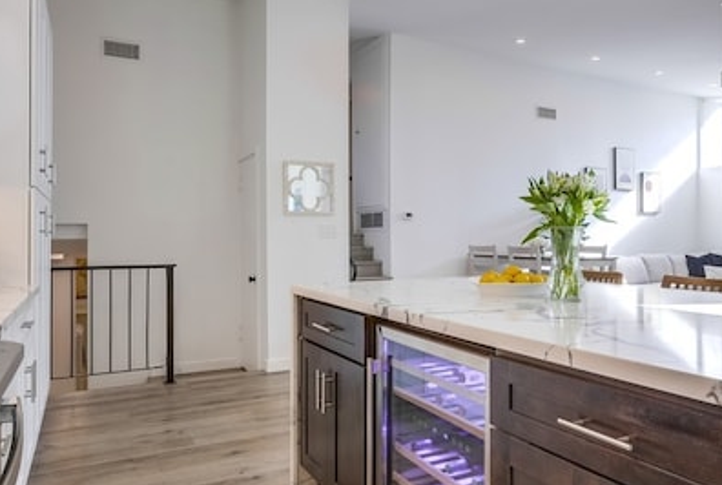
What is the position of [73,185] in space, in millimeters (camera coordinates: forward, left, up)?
(4625, 2325, 465)

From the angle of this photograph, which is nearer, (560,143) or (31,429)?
(31,429)

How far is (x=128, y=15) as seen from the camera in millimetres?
4817

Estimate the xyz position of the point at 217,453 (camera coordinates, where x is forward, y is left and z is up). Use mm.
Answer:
(2966, 742, -1093)

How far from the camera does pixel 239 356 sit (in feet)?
17.0

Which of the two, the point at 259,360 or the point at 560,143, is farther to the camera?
the point at 560,143

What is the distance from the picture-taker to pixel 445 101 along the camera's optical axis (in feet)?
21.9

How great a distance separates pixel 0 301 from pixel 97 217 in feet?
9.27

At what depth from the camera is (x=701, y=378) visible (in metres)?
0.87

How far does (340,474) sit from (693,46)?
6629 mm

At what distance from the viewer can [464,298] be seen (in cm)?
201

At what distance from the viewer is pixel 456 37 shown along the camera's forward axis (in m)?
6.33

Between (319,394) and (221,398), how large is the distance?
1982 mm

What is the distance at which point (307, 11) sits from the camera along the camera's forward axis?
495 cm

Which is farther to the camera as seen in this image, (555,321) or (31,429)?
(31,429)

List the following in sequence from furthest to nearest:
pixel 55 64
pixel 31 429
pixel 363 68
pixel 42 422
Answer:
pixel 363 68 > pixel 55 64 > pixel 42 422 > pixel 31 429

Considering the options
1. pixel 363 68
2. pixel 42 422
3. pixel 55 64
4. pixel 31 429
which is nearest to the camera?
pixel 31 429

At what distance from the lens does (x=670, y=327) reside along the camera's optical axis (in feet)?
4.45

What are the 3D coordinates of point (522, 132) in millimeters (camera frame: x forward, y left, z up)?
(7250, -2069, 1412)

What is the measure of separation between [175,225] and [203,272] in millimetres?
481

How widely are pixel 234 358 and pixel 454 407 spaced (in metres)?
3.84

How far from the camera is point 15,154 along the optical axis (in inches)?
104

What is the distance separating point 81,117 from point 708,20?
236 inches
